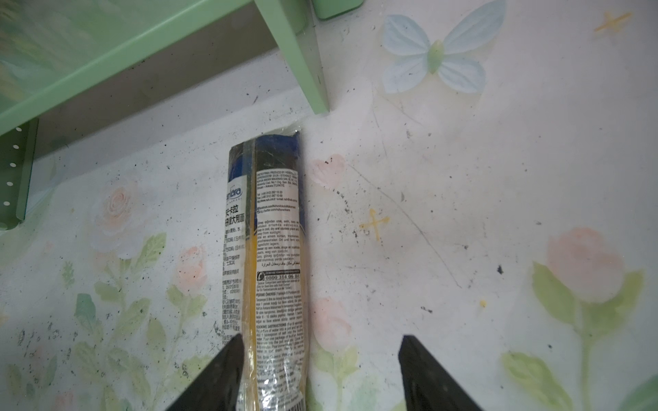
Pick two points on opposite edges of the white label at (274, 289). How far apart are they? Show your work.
True size ≈ 3.5 cm
Edges: (256, 290), (301, 289)
Size in the image = √((301 - 256)² + (290 - 289)²) = 45 px
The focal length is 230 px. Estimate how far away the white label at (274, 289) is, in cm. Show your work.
Distance from the camera = focal length × true size / size in the image = 230 × 3.5 / 45 = 17.9 cm
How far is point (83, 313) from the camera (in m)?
0.279
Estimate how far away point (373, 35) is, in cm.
23.0
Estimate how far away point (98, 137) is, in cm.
32.9
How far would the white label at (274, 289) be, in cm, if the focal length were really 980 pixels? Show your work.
Distance from the camera = focal length × true size / size in the image = 980 × 3.5 / 45 = 76.2 cm
